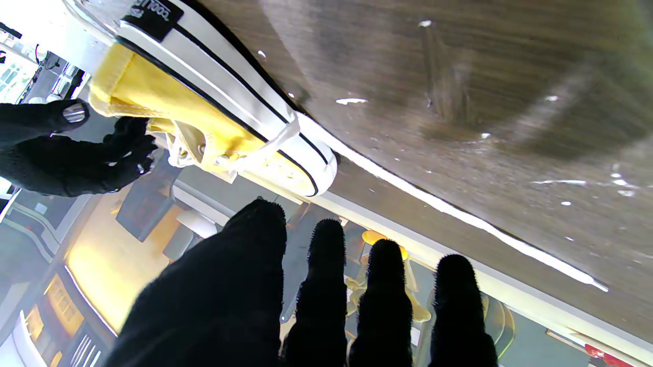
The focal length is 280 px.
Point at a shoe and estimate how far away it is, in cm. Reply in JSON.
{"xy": [182, 75], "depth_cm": 14.8}
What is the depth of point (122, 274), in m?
0.707
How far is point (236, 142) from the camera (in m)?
0.193
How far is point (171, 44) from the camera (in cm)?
14.0
